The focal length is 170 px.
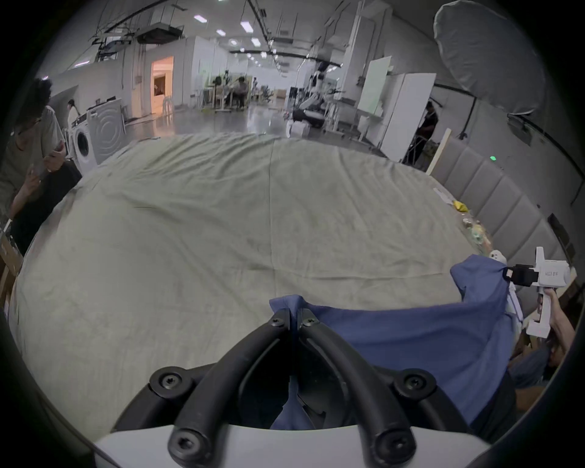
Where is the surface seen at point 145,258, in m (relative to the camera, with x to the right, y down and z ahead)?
(-0.242, 0.039, 0.217)

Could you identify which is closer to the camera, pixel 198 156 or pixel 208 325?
pixel 208 325

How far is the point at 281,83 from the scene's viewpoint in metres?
4.71

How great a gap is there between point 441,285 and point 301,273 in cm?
32.8

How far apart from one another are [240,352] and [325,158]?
691 millimetres

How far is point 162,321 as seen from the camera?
165 mm

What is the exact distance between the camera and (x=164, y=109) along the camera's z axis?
11.815 ft

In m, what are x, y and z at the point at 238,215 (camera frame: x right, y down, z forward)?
(-0.104, -0.036, 0.322)

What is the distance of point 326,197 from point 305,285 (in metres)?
0.25

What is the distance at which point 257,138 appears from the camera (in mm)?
694

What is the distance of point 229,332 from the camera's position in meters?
0.18

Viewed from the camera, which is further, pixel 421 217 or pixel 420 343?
pixel 421 217

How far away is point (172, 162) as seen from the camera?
1.464 feet

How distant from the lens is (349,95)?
3959 millimetres

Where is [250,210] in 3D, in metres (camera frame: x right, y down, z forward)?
(-0.084, -0.049, 0.338)

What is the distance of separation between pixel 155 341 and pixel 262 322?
0.481 ft

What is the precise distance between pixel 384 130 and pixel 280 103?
4.32 m

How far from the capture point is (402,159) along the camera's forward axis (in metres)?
2.24

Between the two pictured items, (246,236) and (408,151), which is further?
(408,151)

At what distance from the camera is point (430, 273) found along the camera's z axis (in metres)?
0.31

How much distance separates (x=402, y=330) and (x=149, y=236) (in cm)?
44.2

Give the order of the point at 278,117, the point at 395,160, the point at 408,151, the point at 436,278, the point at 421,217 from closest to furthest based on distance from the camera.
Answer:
the point at 436,278
the point at 421,217
the point at 408,151
the point at 395,160
the point at 278,117

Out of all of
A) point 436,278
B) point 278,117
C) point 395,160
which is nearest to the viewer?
point 436,278
